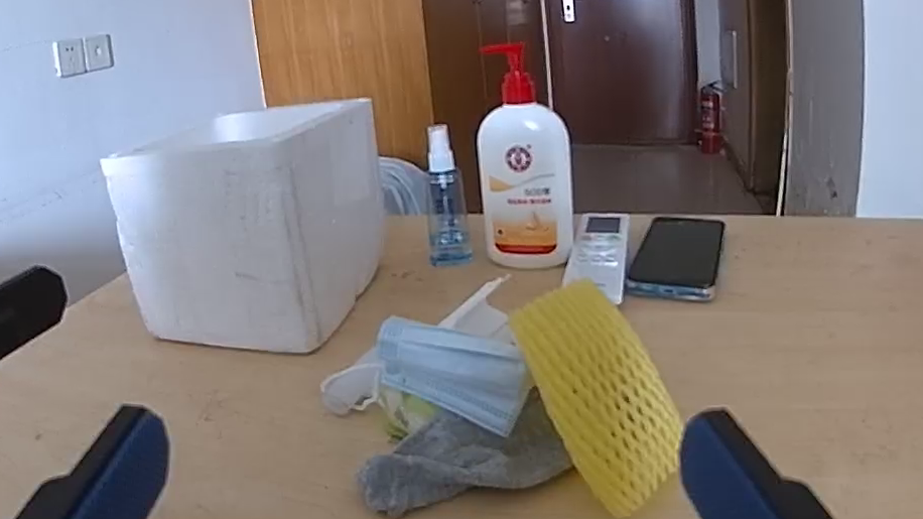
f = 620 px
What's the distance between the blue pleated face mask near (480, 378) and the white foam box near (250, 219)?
202 mm
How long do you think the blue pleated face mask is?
86 mm
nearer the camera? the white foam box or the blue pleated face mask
the blue pleated face mask
